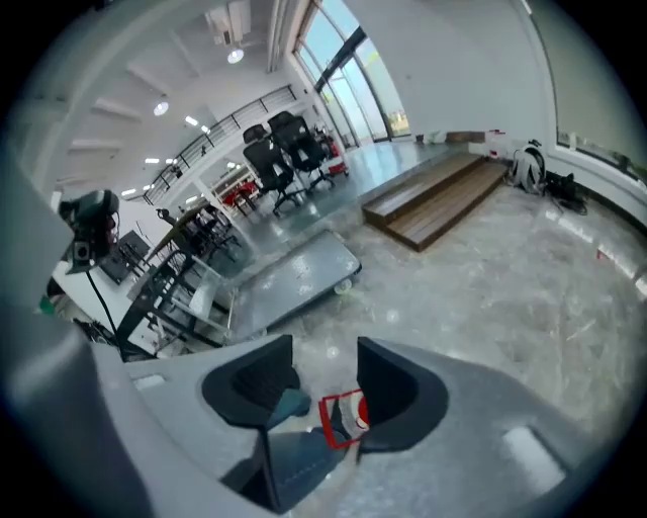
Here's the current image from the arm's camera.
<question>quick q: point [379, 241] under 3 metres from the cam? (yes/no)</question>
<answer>Yes</answer>
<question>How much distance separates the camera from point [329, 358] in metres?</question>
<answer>0.76 metres</answer>
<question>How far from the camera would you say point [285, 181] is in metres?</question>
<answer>1.94 metres</answer>
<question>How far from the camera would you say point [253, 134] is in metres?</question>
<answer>1.44 metres</answer>
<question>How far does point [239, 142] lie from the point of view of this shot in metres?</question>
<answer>4.54 metres</answer>
